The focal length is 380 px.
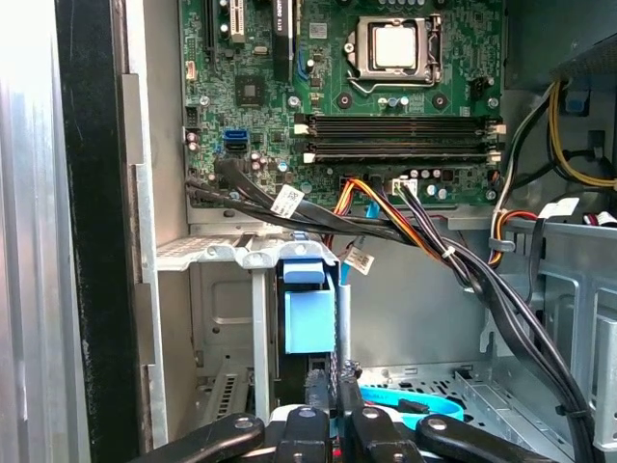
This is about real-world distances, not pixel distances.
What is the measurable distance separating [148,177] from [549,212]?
239 mm

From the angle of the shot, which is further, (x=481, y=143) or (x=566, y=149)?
(x=566, y=149)

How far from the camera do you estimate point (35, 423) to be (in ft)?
1.05

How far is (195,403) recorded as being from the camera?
10.89 inches

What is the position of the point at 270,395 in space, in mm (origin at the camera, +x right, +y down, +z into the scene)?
(-17, 71, 169)

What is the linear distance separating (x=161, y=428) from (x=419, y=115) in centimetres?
26.7

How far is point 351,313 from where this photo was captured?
32.8 centimetres

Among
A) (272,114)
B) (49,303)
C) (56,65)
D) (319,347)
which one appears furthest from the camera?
(49,303)

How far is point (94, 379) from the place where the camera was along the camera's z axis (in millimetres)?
138

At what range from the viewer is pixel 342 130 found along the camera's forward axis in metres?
0.28

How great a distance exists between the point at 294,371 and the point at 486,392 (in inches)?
8.54

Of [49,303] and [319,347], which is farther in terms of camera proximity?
[49,303]

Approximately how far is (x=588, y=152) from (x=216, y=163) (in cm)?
30.4

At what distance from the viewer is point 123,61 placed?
13.4 cm

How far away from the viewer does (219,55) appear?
0.28 meters

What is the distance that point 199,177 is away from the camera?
0.29 m

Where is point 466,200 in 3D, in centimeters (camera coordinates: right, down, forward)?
(12.7, -2.9, 30.7)

